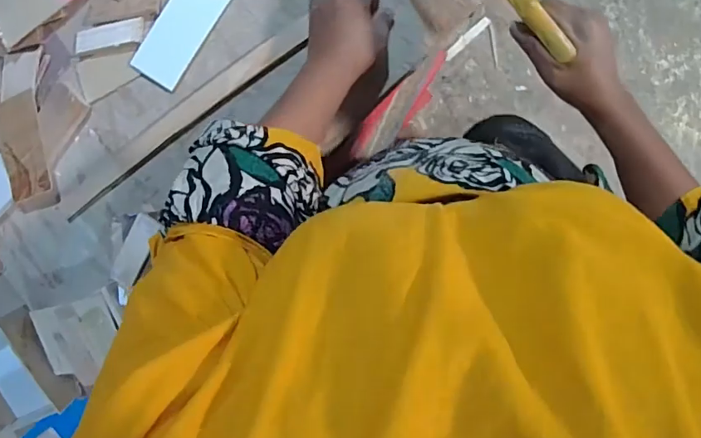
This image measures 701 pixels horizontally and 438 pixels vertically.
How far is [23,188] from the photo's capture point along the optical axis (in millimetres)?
549

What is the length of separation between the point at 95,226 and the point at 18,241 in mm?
124

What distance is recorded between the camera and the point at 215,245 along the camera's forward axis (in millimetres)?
330

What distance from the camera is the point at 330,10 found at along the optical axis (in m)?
0.48

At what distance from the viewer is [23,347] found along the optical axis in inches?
21.45

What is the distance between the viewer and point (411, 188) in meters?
0.38

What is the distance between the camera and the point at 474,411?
0.619ft

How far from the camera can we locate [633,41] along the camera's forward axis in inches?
48.62

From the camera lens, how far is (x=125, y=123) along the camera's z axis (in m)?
0.56

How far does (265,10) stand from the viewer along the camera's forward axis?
543 millimetres

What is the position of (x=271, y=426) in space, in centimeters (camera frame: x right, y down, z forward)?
(-3.2, 8.8, 20.0)

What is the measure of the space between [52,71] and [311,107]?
367mm

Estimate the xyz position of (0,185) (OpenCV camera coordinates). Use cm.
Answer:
(-45.3, -3.1, 55.1)

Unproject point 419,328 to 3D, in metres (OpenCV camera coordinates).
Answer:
(0.030, 0.049, 0.222)

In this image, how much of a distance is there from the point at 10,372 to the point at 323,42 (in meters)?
0.63

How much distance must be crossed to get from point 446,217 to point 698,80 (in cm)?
144.3
